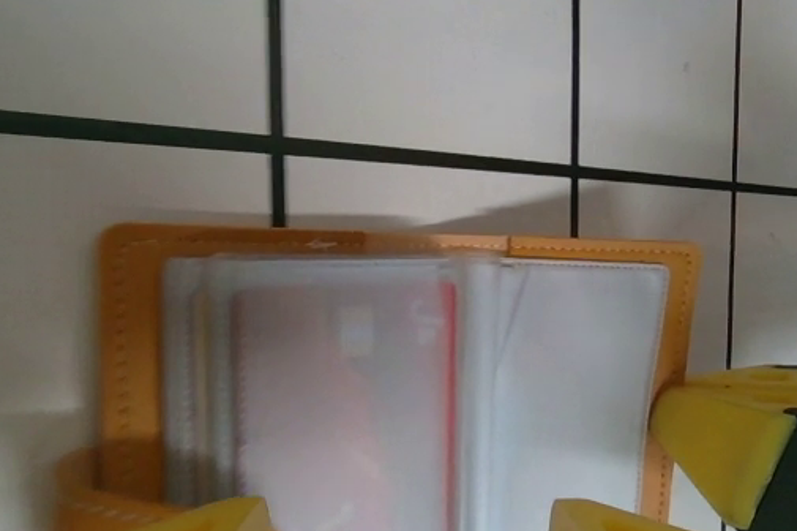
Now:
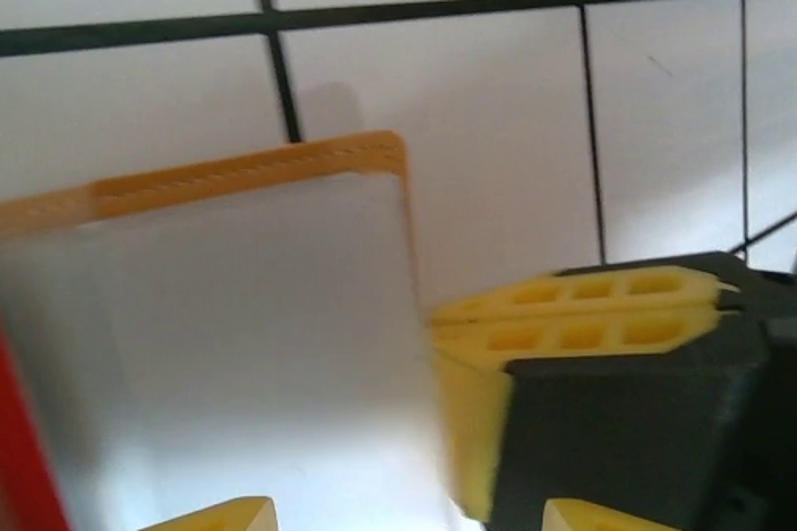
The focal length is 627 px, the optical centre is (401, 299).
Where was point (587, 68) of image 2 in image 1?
[733, 234]
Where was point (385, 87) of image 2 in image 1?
[623, 223]
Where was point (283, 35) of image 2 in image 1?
[579, 180]
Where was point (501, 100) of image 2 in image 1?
hidden
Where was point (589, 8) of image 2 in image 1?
[738, 194]
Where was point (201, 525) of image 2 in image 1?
on the gripper
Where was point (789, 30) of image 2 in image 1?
out of view
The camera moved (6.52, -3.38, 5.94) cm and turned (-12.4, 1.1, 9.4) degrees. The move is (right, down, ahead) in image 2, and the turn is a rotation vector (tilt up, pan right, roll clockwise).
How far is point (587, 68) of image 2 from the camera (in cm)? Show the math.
Same point in image 1: (733, 234)
Lens distortion: small
Corrected for the turn = (733, 234) rotated by (12.4, -1.1, -9.4) degrees = (709, 37)
Disparity in x = 709 - 587 = 122 px
Pixels from centre = 709 - 401 = 308 px
Depth = (focal length * move right - pixels from centre * move ahead) / disparity = (627 * 6.52 - 308 * 5.94) / 122 = (4088.04 - 1829.52) / 122 = 2258.52 / 122 = 18.5 cm
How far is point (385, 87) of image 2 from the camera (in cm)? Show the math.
Same point in image 1: (623, 223)
Lens distortion: small
Corrected for the turn = (623, 223) rotated by (12.4, -1.1, -9.4) degrees = (594, 44)
Disparity in x = 594 - 385 = 209 px
Pixels from centre = 594 - 401 = 193 px
Depth = (focal length * move right - pixels from centre * move ahead) / disparity = (627 * 6.52 - 193 * 5.94) / 209 = (4088.04 - 1146.42) / 209 = 2941.62 / 209 = 14.1 cm
